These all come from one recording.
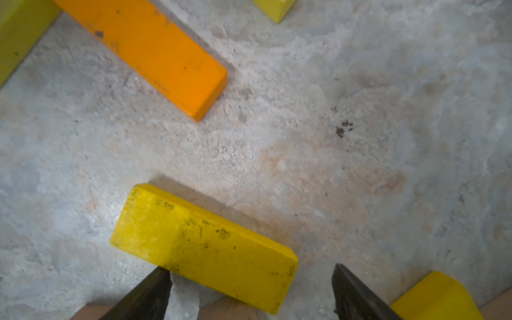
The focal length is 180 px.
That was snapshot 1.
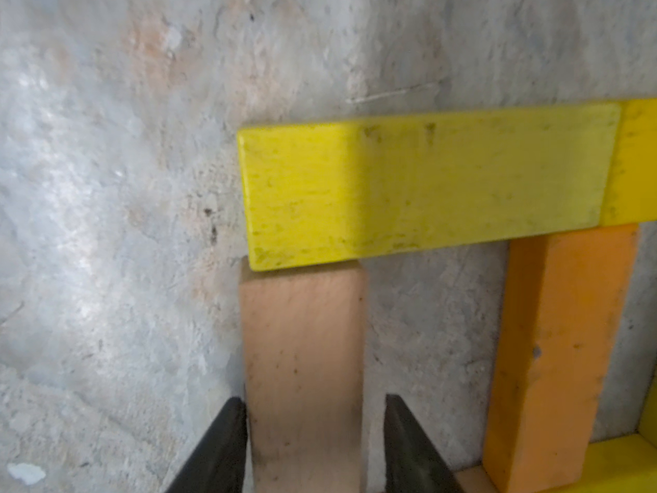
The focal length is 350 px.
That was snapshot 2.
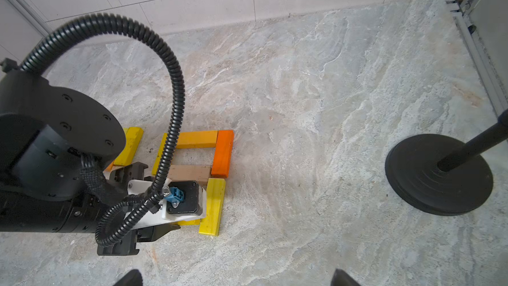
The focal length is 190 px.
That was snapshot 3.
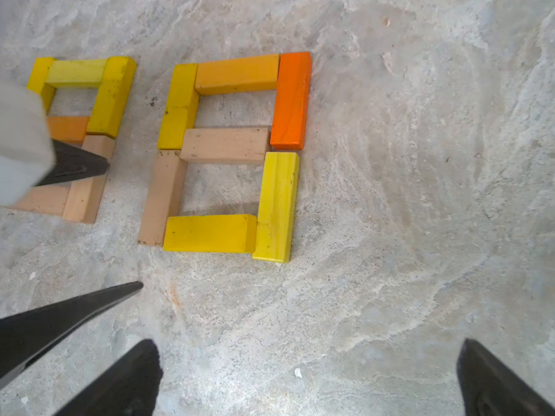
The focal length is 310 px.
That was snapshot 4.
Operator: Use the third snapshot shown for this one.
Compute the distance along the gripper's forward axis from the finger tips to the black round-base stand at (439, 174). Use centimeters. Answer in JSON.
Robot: {"estimate_cm": 17.2}
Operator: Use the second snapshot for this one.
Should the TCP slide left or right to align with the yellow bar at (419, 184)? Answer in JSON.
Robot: {"estimate": "right"}
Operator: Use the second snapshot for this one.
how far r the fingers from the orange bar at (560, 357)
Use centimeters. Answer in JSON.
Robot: {"estimate_cm": 7.6}
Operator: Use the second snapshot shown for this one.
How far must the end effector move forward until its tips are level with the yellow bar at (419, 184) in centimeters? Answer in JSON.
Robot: {"estimate_cm": 1.3}
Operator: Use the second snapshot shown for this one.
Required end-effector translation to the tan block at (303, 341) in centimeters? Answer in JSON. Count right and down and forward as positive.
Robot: {"right_cm": -0.2, "down_cm": -2.8, "forward_cm": -0.4}
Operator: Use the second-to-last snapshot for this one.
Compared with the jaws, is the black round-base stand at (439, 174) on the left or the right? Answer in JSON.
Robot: {"estimate": "right"}
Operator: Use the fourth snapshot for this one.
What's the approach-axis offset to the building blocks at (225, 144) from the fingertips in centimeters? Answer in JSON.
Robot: {"estimate_cm": 20.9}
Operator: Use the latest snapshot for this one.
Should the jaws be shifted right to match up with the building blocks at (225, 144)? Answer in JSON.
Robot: {"estimate": false}
